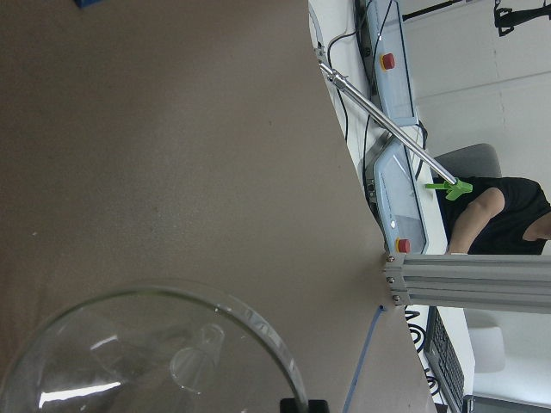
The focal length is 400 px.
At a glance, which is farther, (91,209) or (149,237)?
(149,237)

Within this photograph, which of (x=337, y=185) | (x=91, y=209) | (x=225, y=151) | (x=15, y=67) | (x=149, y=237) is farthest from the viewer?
(x=337, y=185)

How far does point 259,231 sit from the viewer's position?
11.98 inches

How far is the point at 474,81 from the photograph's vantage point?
2.24 meters

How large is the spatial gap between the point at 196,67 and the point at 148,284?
0.467 ft

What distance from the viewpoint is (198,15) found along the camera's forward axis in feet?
0.87

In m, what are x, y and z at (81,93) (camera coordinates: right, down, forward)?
(-0.094, -0.055, 0.192)

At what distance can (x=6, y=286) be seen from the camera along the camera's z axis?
6.27 inches

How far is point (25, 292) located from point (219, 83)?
0.18 metres

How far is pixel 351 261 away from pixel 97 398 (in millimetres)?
307

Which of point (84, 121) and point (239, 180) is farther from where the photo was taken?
point (239, 180)

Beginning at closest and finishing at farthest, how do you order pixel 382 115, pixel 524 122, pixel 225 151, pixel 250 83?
pixel 225 151 → pixel 250 83 → pixel 382 115 → pixel 524 122

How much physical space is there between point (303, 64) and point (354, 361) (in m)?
0.31

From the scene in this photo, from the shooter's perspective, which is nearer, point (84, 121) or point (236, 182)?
point (84, 121)

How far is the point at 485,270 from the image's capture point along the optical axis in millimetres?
450

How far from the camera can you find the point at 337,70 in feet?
2.32

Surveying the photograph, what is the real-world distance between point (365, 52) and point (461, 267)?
50.5 cm

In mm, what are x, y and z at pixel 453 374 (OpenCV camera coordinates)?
(515, 483, 1156)

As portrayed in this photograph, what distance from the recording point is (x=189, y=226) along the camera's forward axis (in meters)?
0.25

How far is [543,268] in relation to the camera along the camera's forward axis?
0.43 meters

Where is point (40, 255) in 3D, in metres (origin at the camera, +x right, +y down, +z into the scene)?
(-0.101, 0.021, 0.171)

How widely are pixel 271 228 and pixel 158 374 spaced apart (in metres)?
0.14

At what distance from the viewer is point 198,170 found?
0.26 meters
